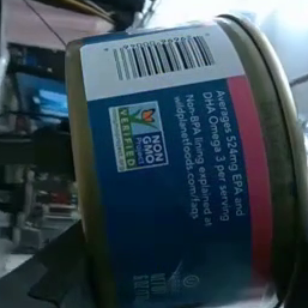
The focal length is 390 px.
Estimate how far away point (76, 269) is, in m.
0.07
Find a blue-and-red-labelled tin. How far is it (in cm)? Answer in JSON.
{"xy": [179, 164], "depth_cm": 7.8}
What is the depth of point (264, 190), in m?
0.08
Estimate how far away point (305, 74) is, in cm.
314.6
